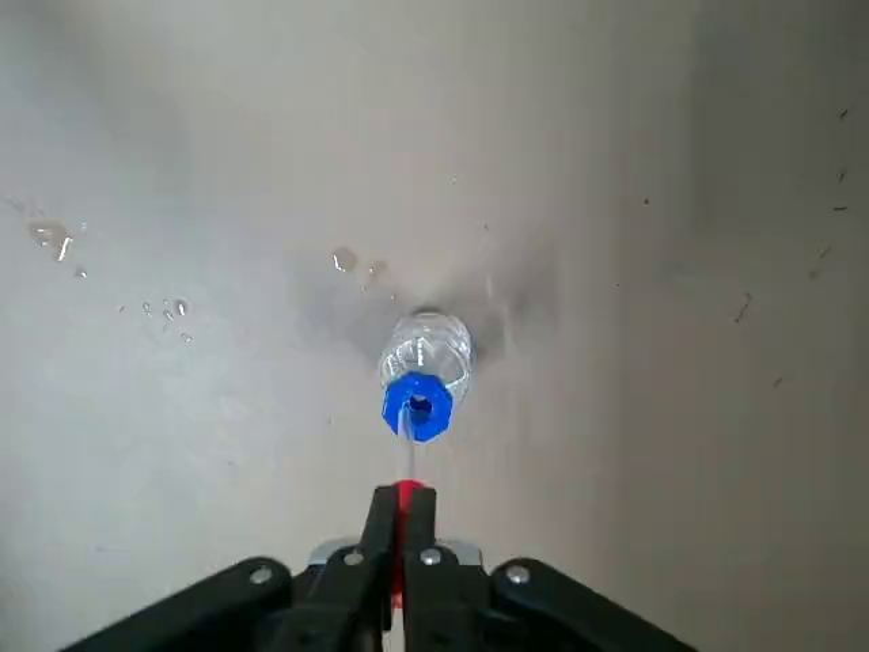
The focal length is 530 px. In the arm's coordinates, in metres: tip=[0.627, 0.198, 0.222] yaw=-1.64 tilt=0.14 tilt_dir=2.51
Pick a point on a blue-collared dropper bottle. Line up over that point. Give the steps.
Blue-collared dropper bottle: at (428, 364)
Going straight down, the gripper lands at: (436, 385)
Gap right in the image: about -0.005 m
Gap up in the image: about 0.006 m
Image right, in the arm's axes = (cos(yaw), sin(yaw)) = (cos(-1.64), sin(-1.64)) = (-0.069, -0.998)
Image up, in the arm's axes = (-sin(yaw), cos(yaw)) = (0.998, -0.069)
Move = gap right * image right + gap up * image up = -0.005 * (-0.069, -0.998) + 0.006 * (0.998, -0.069) = (0.006, 0.005) m
Goal = tip + move = (0.627, 0.198) + (0.006, 0.005) = (0.633, 0.203) m
Length of the move = sqrt(0.006^2 + 0.005^2) = 0.008 m
Lined up before the move (within 0.02 m)? 0.008 < 0.02, so yes
